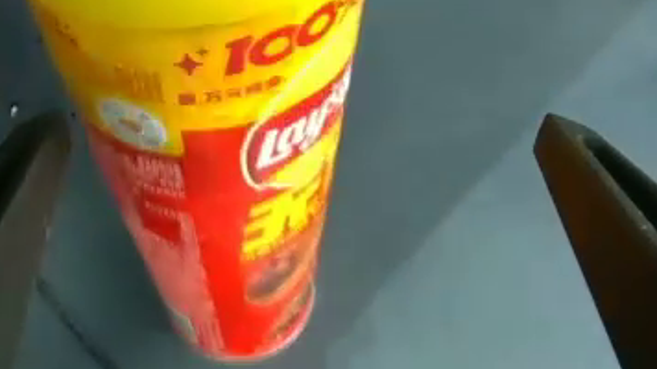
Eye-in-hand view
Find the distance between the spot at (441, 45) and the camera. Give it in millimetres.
368 mm
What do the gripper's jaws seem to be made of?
They seem to be made of hard, dark plastic or metal.
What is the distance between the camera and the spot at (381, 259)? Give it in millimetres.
290 mm
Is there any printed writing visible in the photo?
Yes, there is printed writing visible.
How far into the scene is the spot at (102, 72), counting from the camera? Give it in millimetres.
103 mm
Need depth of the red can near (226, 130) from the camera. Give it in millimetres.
113 mm
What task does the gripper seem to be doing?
It seems to be reaching around a Lay's canister to grasp it.
